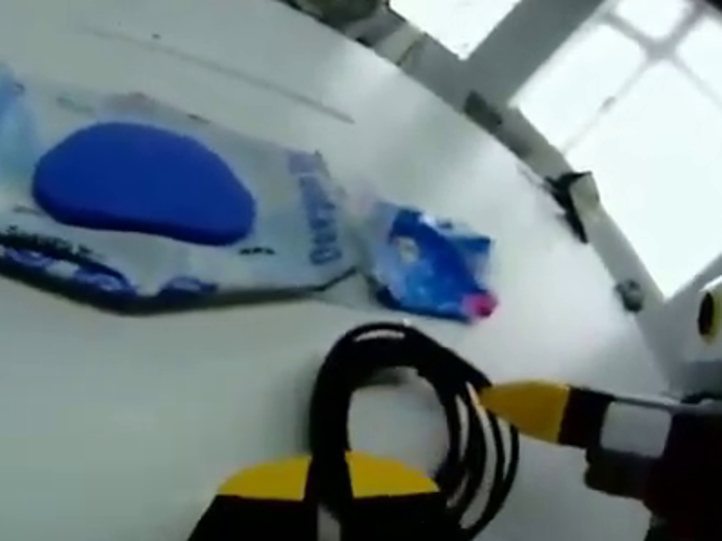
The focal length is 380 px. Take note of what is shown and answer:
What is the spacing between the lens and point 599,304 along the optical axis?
0.754m

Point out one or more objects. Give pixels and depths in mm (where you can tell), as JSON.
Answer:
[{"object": "blue tissue pack", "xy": [433, 256], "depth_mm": 287}, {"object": "black coiled cable", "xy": [411, 384]}]

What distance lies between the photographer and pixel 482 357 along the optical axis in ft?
0.864

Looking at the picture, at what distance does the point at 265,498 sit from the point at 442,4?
4152mm

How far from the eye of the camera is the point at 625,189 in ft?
6.256

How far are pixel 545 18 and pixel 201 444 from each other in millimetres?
3347

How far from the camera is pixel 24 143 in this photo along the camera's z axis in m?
0.115

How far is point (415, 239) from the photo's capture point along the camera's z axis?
279mm

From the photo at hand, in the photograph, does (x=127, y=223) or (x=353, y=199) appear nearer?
(x=127, y=223)

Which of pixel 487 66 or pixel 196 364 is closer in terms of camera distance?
pixel 196 364

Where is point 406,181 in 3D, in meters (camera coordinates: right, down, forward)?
(0.046, -0.089, 0.381)

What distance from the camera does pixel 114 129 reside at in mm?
154

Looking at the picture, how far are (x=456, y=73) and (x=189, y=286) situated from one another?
341.6cm

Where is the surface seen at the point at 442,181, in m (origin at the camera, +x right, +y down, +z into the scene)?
(0.103, -0.111, 0.467)

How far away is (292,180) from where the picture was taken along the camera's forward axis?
0.701ft

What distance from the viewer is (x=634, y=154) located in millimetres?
1856

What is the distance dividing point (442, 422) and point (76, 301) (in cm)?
18.3

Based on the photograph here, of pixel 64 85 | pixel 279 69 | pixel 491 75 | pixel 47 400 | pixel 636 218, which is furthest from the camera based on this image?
pixel 491 75
